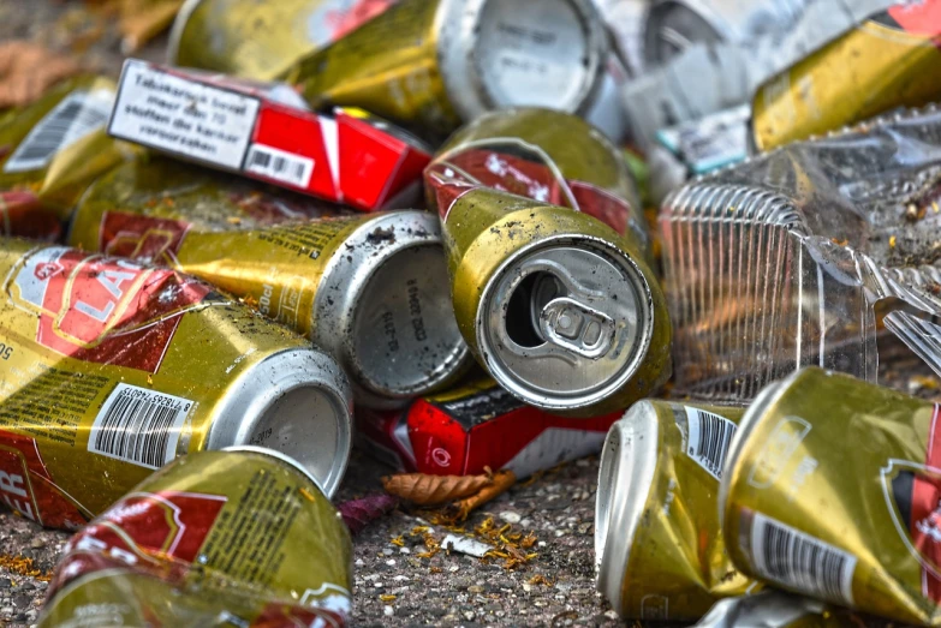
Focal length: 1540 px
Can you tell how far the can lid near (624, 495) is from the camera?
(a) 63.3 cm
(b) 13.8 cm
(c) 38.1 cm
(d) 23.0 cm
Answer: c
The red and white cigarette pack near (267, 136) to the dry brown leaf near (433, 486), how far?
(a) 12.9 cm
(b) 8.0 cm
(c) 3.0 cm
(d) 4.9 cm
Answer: a
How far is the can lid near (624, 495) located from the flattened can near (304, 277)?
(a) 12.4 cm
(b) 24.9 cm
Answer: a
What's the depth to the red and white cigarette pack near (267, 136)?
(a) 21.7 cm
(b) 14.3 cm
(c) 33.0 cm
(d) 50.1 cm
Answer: d
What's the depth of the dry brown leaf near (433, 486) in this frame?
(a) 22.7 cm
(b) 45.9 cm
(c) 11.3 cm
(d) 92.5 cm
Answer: b
